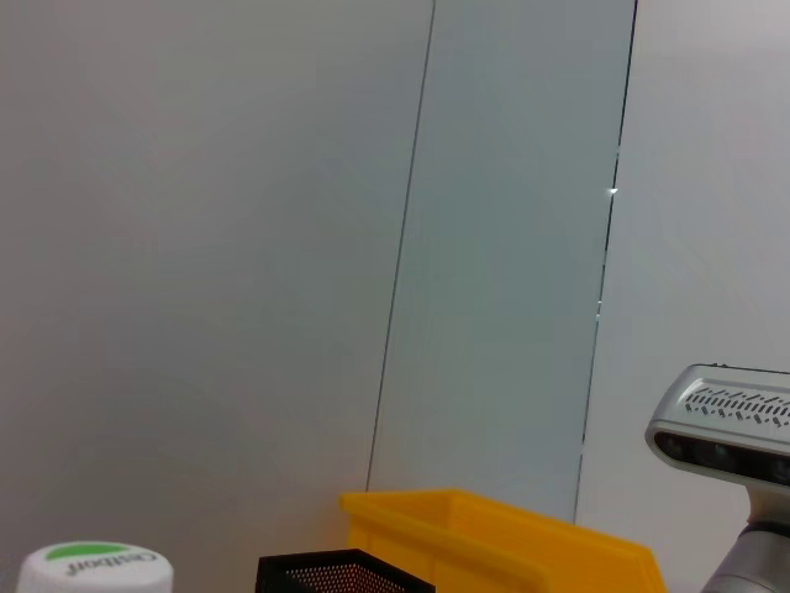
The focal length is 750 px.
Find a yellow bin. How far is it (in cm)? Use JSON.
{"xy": [459, 540], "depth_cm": 49.2}
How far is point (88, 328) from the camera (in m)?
0.454
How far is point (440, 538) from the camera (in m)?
0.504
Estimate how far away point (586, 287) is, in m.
0.937
